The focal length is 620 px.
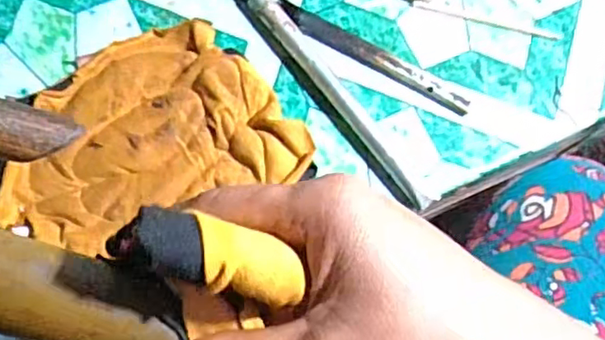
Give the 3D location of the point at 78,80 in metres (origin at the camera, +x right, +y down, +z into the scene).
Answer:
(-0.126, -0.050, 0.344)

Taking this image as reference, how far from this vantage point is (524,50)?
1.237ft

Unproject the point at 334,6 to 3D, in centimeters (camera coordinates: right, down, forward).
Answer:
(1.9, -9.8, 37.9)

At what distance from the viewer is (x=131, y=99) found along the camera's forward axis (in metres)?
0.34

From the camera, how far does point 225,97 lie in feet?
1.12

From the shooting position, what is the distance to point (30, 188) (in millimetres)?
327

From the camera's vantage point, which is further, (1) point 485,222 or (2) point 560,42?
(1) point 485,222

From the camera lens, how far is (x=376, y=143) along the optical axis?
1.123 feet

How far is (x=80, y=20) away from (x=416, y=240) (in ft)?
0.87

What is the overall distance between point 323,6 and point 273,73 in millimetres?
53

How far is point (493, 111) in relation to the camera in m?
0.36

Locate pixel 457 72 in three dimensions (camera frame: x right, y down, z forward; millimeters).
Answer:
(91, -57, 372)

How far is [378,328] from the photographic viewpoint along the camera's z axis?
0.17m

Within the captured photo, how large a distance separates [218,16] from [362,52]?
88 mm

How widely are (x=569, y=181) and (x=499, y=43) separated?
0.14m

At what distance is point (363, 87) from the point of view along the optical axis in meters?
0.36

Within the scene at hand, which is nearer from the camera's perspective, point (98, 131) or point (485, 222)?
point (98, 131)

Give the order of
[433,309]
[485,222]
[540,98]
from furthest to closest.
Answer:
1. [485,222]
2. [540,98]
3. [433,309]

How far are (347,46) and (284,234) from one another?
0.20 metres

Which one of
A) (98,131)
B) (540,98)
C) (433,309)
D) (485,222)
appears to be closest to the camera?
(433,309)

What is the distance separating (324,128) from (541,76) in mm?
132

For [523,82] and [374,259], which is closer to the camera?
[374,259]

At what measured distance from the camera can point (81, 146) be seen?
332 mm
